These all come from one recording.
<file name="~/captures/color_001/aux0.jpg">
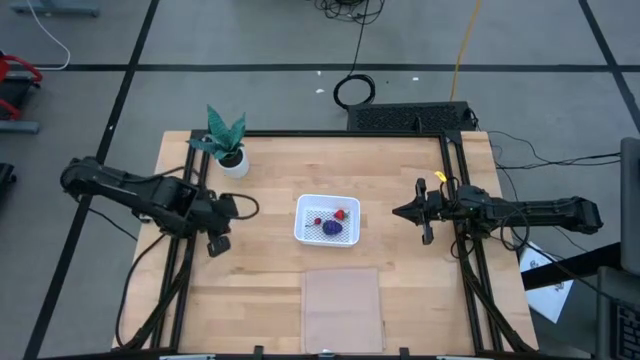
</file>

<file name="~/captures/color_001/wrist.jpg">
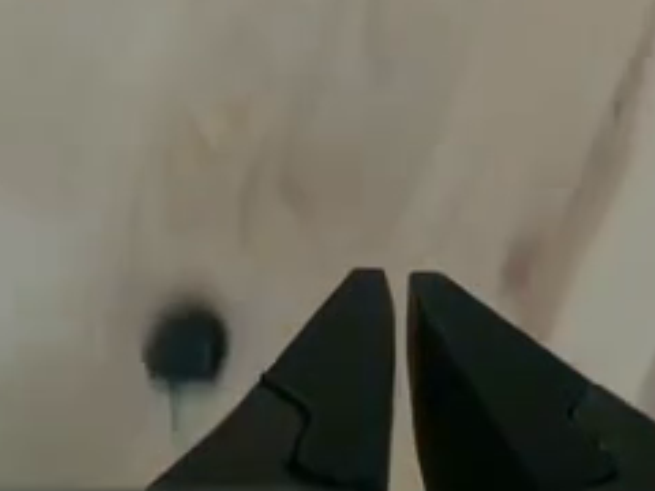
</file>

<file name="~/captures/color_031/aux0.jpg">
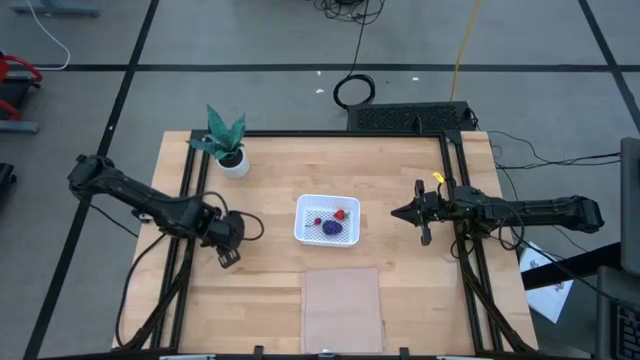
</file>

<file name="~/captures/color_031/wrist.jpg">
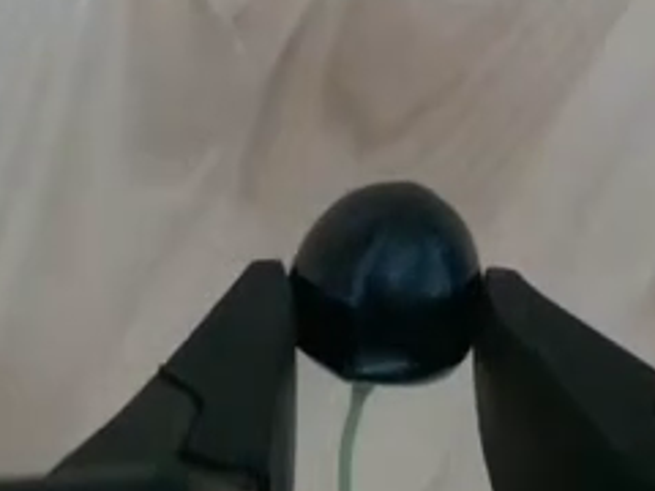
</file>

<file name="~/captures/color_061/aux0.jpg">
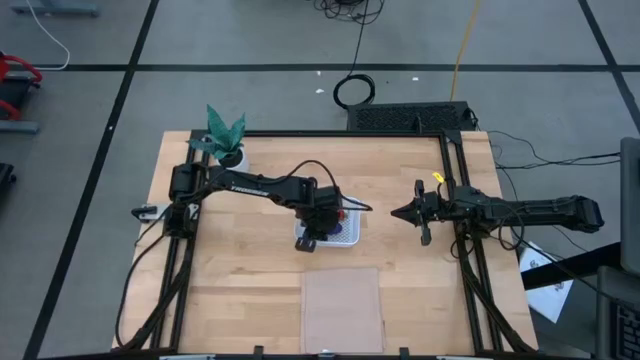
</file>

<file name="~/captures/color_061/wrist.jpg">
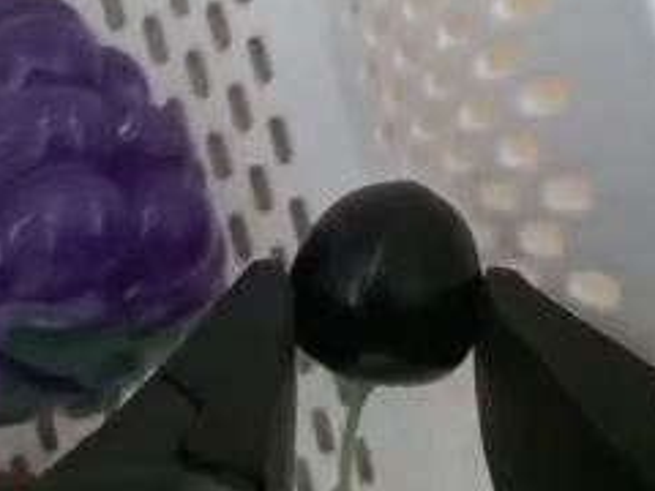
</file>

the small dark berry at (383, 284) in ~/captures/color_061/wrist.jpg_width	0.019 meters
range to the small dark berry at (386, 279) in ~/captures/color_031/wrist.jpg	0.090 meters
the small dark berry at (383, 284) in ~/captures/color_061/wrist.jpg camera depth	0.086 meters
